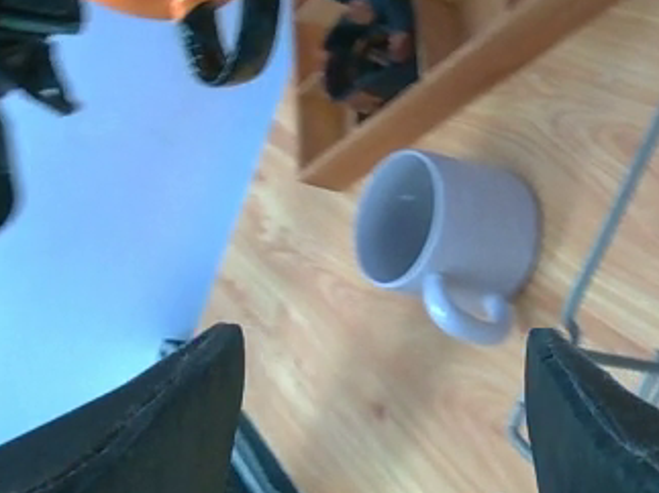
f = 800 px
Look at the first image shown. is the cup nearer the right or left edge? right
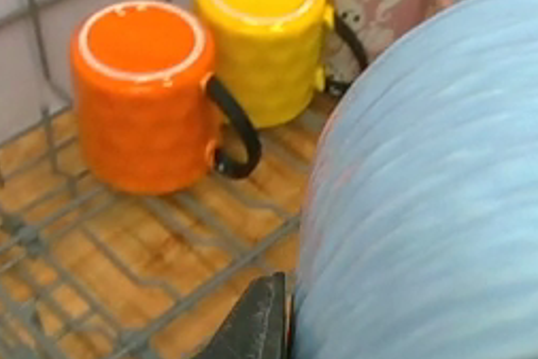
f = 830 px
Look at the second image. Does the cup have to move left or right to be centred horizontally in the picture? right
